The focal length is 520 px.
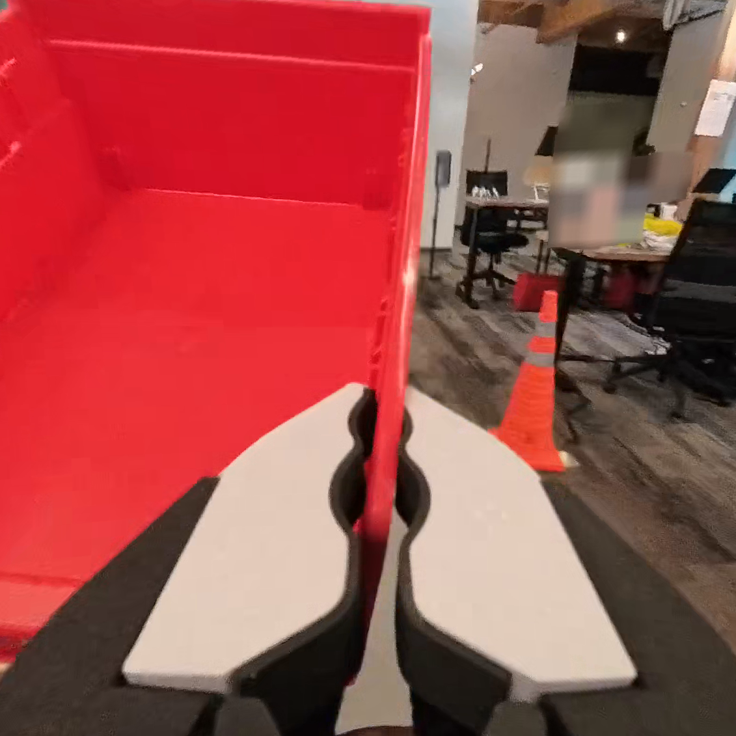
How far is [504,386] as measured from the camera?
9.711ft

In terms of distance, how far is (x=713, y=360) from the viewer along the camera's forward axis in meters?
3.019

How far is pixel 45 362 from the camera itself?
256 millimetres

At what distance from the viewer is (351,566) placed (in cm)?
7.4

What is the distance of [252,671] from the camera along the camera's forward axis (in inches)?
2.36

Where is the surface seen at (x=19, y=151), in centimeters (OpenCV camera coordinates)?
(-17.3, -10.4, 28.6)

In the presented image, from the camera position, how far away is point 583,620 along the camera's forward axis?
0.065 m

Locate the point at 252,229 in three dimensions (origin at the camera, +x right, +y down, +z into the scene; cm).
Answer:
(-6.7, -7.8, 32.8)

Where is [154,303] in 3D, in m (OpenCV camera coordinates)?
(-0.110, -0.030, 0.284)

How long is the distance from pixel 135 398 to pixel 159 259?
9.9 centimetres

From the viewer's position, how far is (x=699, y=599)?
4.781 ft

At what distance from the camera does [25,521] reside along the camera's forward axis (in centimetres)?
20.1

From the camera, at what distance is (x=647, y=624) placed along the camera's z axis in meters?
0.064
